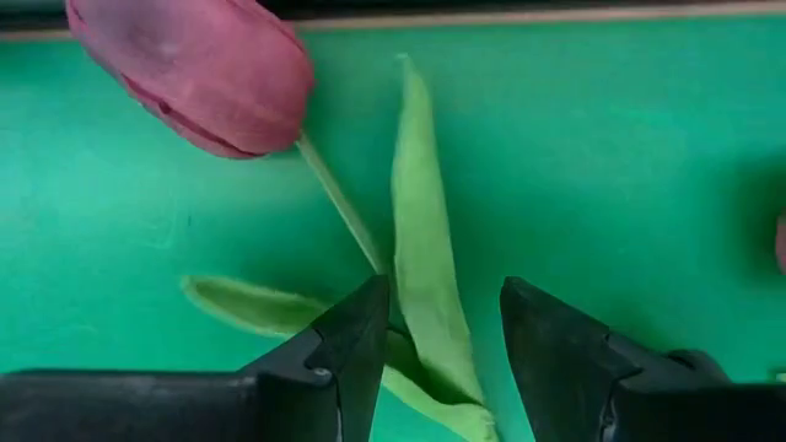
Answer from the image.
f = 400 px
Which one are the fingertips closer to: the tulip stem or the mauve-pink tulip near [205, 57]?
The tulip stem.
